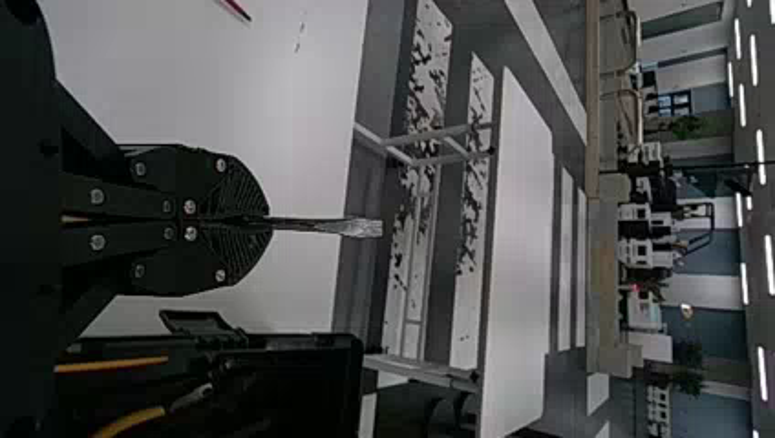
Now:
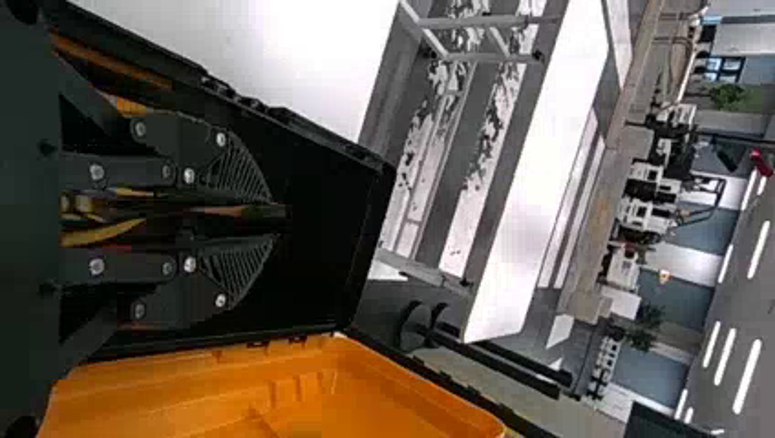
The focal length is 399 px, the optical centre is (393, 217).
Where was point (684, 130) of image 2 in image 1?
[656, 167]
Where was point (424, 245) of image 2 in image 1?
[430, 343]
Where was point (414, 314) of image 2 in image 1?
[436, 412]
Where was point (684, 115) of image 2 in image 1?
[652, 153]
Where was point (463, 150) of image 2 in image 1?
[447, 240]
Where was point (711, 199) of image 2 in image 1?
[706, 223]
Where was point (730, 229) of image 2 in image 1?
[735, 247]
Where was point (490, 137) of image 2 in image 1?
[472, 220]
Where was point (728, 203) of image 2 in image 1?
[723, 223]
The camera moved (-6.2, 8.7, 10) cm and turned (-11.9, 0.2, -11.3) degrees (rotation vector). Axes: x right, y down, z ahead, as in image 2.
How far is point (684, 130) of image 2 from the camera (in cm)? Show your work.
Match in image 1: (656, 167)
Lens distortion: small
Without the rotation = (656, 167) rotated by (11.9, -0.2, 11.3) degrees = (676, 136)
Parallax in x = 676 - 684 = -8 px, too small to triangulate
Depth by eye ≈ 662.4 cm
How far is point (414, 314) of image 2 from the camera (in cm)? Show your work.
Match in image 1: (436, 412)
Lens distortion: small
Without the rotation = (436, 412) rotated by (11.9, -0.2, 11.3) degrees = (403, 322)
Parallax in x = 403 - 414 = -11 px
Pixels from centre = 403 - 393 = 10 px
Depth = (focal length · move right - pixels from centre · move ahead) / parallax = (399 · (-6.2) - 10 · 10) / (-11) = (-2473.8 - 100) / (-11) = -2573.8 / (-11) = 234.0 cm
